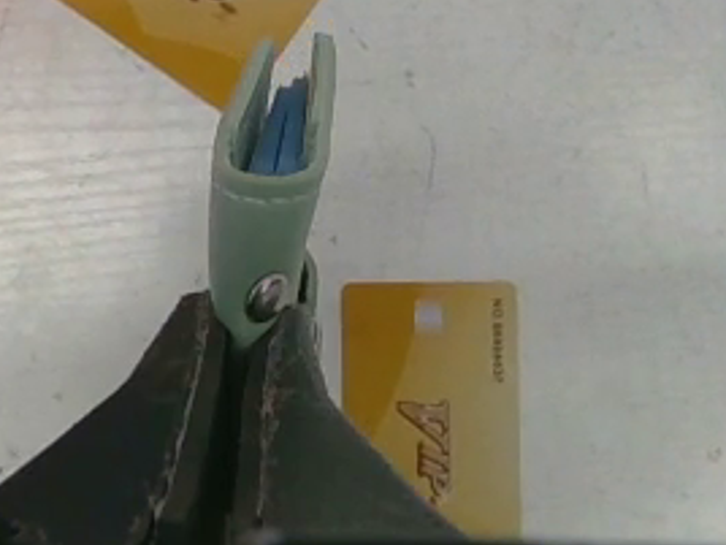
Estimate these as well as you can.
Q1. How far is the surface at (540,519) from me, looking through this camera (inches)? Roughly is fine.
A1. 13in

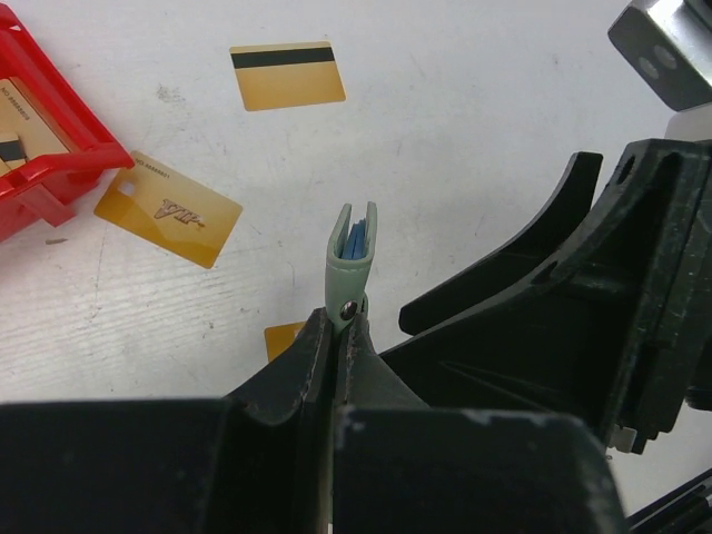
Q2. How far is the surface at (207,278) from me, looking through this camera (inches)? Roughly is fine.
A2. 12in

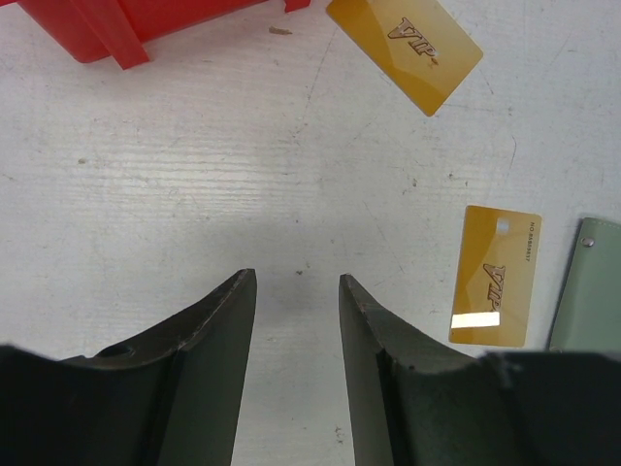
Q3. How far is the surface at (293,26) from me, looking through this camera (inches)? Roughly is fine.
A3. 8in

